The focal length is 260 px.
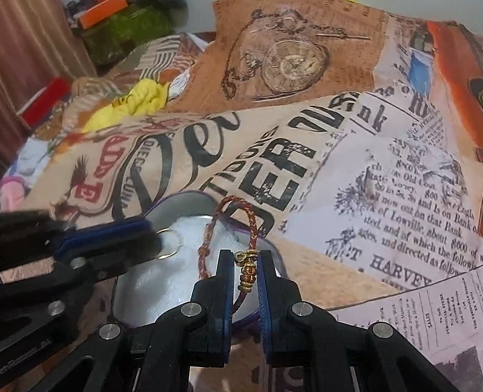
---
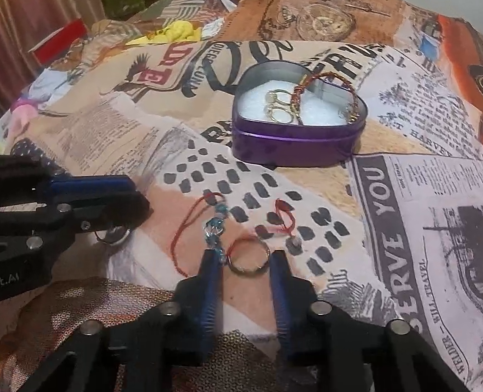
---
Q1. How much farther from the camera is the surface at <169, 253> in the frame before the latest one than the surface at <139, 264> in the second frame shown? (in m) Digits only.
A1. 0.033

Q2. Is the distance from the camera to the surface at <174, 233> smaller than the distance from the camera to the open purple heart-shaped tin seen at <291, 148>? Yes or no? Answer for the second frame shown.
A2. yes

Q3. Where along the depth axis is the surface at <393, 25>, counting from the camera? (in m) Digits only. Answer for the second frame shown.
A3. 0.380

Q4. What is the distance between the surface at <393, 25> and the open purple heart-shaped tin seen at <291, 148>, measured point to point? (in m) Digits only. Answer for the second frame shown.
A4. 0.476

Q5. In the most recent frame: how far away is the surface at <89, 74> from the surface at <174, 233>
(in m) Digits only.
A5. 0.338

